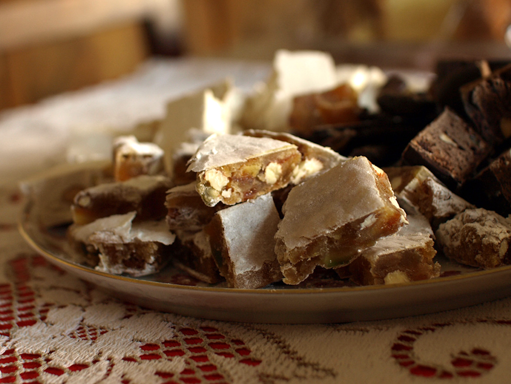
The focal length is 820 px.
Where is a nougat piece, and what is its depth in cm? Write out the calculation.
Position in the image: (335, 218)
Opposite edges: (280, 261), (387, 179)
Size in pixels = √((387 − 280)² + (261 − 179)²) = 135 px
Physical size ≈ 3.8 cm
Depth = focal length × physical size / size in pixels = 820 × 3.8 / 135 = 23.1 cm
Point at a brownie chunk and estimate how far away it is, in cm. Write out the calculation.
Position in the image: (448, 149)
Opposite edges: (406, 145), (489, 151)
Size in pixels = √((489 − 406)² + (151 − 145)²) = 83 px
Physical size ≈ 2.7 cm
Depth = focal length × physical size / size in pixels = 820 × 2.7 / 83 = 26.7 cm
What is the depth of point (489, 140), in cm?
28.0
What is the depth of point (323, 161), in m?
0.265
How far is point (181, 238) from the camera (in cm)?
26.1
